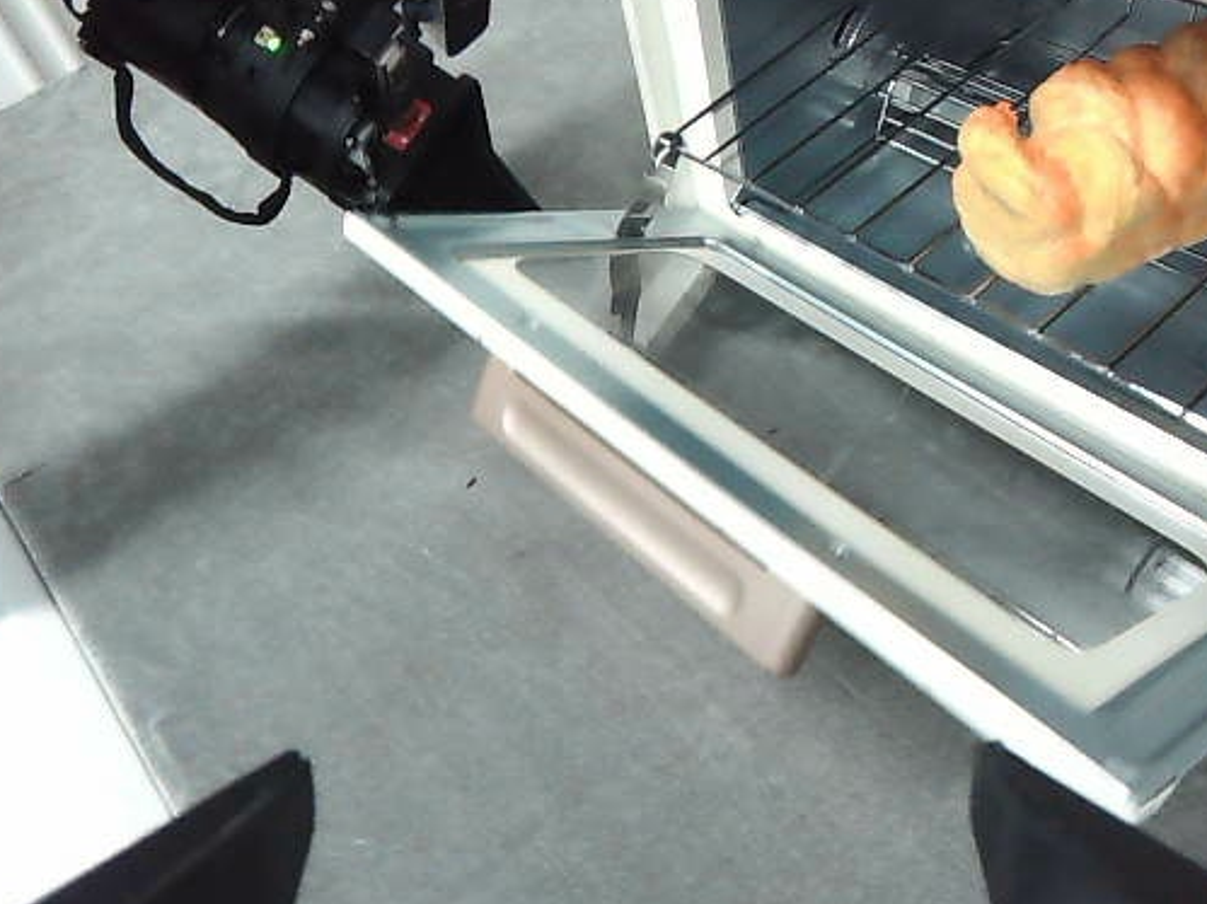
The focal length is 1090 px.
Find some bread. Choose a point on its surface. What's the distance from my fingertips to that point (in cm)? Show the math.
Where the fingertips would meet: pixel (649, 782), depth ≈ 12.3 cm
Bread: pixel (1142, 143), depth ≈ 29.7 cm
Forward = object depth - fingertip depth = 29.7 - 12.3 = 17.4 cm
Right of the fingertips ≈ 13.5 cm
Down from the fingertips ≈ -13.2 cm
Total distance = √(forward² + right² + down²) = √(17.4² + 13.5² + (-13.2)²) = 25.7 cm
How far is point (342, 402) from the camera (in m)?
0.491
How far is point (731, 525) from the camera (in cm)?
28.6
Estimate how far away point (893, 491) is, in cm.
40.8
